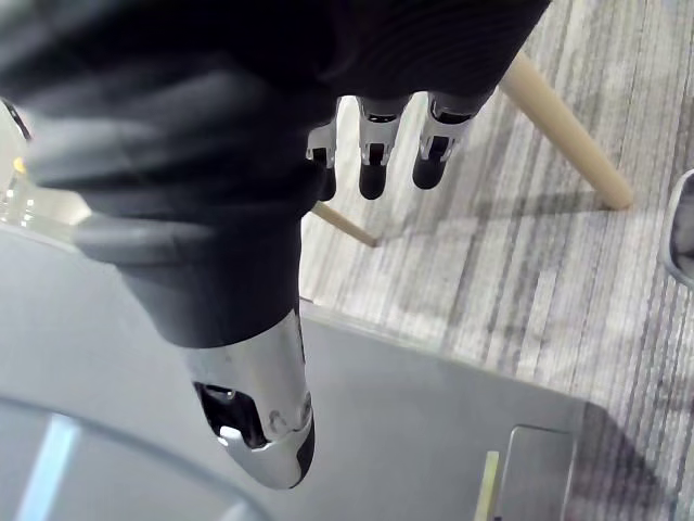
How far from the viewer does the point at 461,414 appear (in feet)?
0.659

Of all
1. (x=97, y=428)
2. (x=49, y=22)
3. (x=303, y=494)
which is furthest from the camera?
(x=303, y=494)

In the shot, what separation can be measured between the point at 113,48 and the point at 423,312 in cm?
50.4

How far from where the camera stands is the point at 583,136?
10.89 inches

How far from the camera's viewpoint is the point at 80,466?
0.107 meters

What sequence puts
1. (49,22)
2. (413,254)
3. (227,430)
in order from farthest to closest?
(413,254), (227,430), (49,22)

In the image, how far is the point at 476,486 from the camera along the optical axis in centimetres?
20.9

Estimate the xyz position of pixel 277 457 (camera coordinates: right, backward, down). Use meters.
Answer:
(-0.012, -0.064, 0.036)

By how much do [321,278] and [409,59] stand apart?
0.761 metres

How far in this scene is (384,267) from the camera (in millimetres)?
630

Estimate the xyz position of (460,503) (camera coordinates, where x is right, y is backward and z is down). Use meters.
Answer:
(0.075, -0.201, 0.141)

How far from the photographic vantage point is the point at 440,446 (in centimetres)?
19.2

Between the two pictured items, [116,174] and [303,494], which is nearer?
[116,174]

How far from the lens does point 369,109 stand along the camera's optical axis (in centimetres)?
13.4

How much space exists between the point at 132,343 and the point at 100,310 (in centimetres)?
1.5

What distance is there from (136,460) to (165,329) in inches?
3.80

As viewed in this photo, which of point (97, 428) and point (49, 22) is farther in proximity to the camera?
point (97, 428)

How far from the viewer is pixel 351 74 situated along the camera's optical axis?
5.7cm

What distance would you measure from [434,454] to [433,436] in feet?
0.034

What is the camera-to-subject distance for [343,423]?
0.158m

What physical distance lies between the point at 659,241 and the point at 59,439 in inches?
17.36

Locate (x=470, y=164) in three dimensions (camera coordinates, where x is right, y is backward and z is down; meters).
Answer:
(0.215, -0.533, -0.176)

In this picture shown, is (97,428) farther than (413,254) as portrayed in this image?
No
